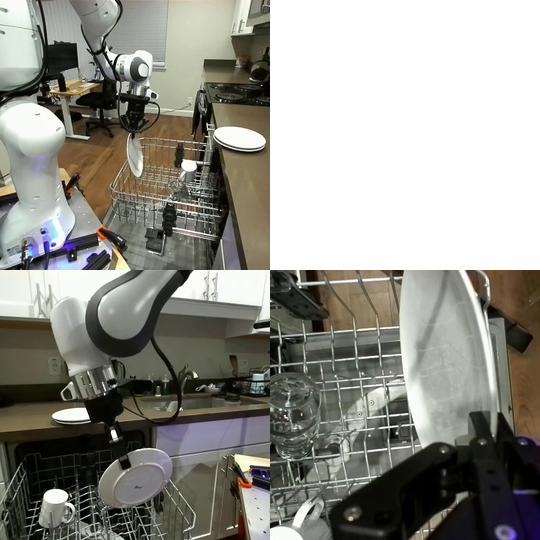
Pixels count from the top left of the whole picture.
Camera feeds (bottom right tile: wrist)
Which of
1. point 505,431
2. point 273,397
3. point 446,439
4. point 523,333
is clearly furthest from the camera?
point 523,333

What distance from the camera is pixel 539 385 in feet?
3.52

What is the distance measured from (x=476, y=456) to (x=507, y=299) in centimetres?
111.2

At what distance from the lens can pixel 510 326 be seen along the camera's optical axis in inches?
39.88

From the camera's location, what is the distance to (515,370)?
1.08 m

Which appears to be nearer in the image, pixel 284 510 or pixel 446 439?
pixel 446 439

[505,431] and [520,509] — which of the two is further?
[505,431]

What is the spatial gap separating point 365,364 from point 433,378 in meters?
0.29

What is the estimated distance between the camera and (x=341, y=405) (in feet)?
1.78

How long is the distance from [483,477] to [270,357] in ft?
1.77

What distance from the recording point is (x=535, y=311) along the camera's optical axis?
104.8cm

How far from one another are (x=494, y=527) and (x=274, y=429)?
0.38 metres

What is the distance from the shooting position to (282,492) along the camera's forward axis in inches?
20.94

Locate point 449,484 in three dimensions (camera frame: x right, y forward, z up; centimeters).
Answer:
(2.0, 12.2, -3.6)

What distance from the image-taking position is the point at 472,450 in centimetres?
11.9

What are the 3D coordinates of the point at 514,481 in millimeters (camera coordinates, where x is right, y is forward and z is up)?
(49, 119, -35)

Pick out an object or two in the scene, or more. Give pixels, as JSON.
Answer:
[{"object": "upturned glass jar", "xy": [289, 416]}, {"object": "plate", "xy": [448, 356]}]

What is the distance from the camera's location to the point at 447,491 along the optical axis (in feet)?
0.40
